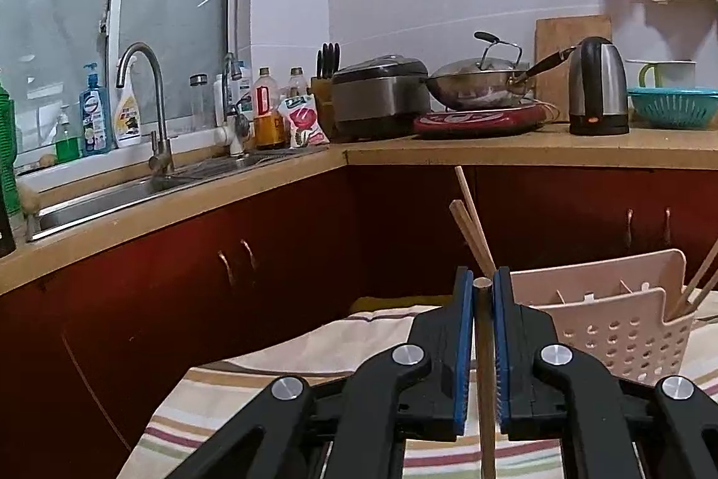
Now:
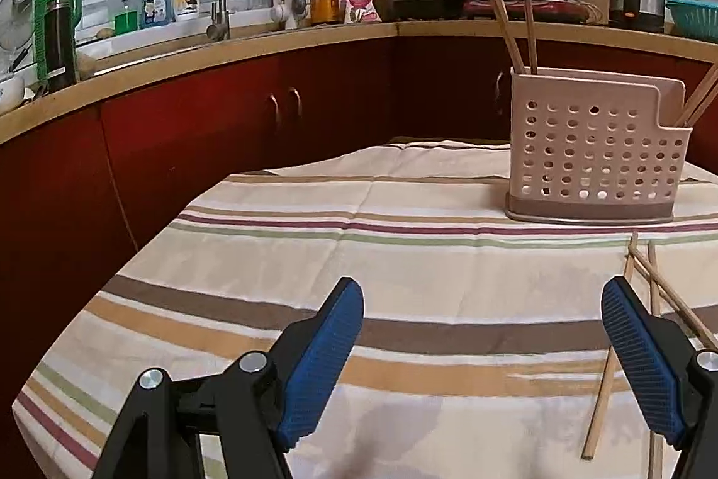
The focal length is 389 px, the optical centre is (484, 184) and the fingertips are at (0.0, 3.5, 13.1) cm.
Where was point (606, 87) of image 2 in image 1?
[608, 304]
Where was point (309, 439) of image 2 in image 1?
out of view
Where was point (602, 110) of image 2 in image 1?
[602, 326]
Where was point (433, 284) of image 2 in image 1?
out of view
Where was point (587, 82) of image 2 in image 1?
[586, 303]
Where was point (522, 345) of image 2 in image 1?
out of view
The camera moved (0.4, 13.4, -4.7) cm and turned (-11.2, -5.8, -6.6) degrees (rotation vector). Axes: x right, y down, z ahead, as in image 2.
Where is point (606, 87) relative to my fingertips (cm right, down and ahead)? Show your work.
Match in image 1: (608, 304)
Lens distortion: too large to triangulate
Estimated depth ≈ 32.4 cm
Right of the camera ≈ 10.8 cm
Down from the camera ≈ -8.6 cm
From the fingertips = (right, down, depth) − fingertips = (10.8, -8.6, 32.4) − (0.0, 3.5, 13.1) = (10.8, -12.1, 19.3) cm
Between the fingers? no
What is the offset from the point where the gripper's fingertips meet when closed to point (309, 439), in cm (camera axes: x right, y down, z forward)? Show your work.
Match in image 1: out of view, so can't triangulate
Estimated depth ≈ 16.3 cm
Right of the camera ≈ -9.6 cm
Down from the camera ≈ 13.9 cm
From the fingertips = (right, down, depth) − fingertips = (-9.6, 13.9, 16.3) − (0.0, 3.5, 13.1) = (-9.6, 10.4, 3.2) cm
Between the fingers? no
